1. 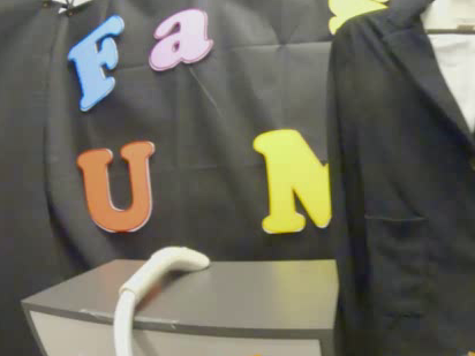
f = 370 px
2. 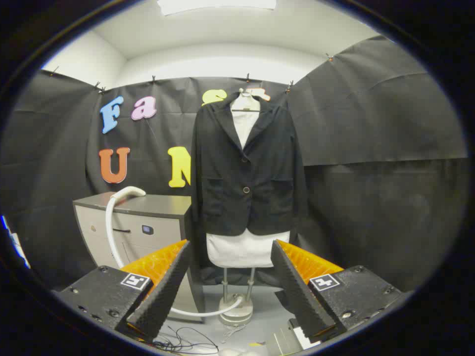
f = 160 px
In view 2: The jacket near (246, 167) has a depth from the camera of 565 mm.
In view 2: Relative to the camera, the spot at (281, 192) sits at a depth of 558 mm.
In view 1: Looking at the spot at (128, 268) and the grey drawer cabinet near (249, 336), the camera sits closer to the grey drawer cabinet near (249, 336).
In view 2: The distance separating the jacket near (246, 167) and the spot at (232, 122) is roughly 199 mm.
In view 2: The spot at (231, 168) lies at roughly 563 mm from the camera.
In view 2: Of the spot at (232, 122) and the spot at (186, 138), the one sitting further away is the spot at (186, 138).
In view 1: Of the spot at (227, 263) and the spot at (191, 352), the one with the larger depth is the spot at (227, 263).
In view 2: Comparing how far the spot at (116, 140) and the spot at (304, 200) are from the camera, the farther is the spot at (116, 140).
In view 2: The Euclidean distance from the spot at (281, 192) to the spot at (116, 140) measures 1201 mm.
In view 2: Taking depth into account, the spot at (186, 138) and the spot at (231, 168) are 628 mm apart.
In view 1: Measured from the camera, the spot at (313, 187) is 1003 mm away.
